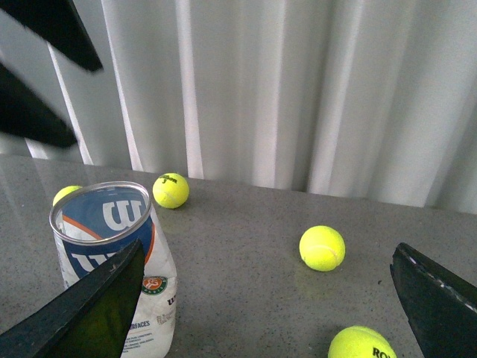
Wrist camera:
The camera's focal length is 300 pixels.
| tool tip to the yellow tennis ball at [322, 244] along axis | 25.2 cm |
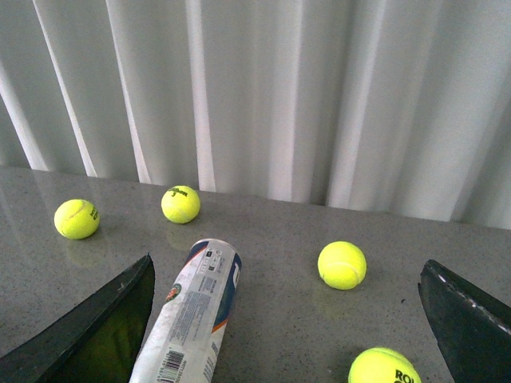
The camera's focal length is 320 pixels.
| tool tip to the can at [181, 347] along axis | 11.0 cm |
